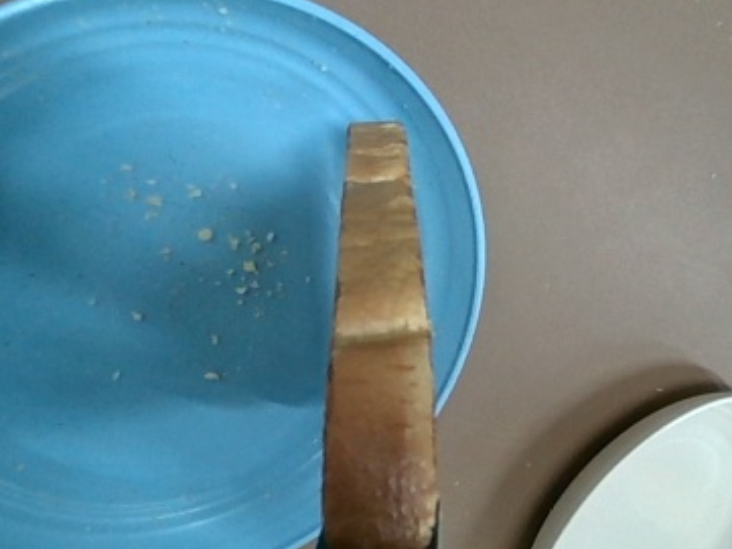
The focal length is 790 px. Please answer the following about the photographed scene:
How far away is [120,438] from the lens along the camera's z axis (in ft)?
0.85

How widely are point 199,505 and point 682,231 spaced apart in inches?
9.28

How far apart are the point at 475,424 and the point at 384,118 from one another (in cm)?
15.5

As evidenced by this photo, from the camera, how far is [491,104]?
27.9 centimetres

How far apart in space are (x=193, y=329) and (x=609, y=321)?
0.19 metres

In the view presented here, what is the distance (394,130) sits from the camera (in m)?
0.22

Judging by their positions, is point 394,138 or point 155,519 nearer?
point 394,138

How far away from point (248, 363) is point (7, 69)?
0.387ft

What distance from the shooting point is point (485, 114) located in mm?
280

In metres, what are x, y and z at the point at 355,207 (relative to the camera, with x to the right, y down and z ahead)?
(-0.002, -0.016, 0.181)

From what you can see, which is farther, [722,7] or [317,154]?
[722,7]

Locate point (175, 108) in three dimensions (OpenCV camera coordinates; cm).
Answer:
(-5.4, -4.8, 22.7)

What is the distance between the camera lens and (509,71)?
0.908 feet

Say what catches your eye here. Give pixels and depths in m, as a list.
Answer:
- slice [384,357]: 0.141 m

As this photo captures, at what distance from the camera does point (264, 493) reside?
0.29 m

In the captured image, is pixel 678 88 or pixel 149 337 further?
pixel 678 88

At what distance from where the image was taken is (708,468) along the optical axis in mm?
426

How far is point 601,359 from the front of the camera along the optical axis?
1.178 ft
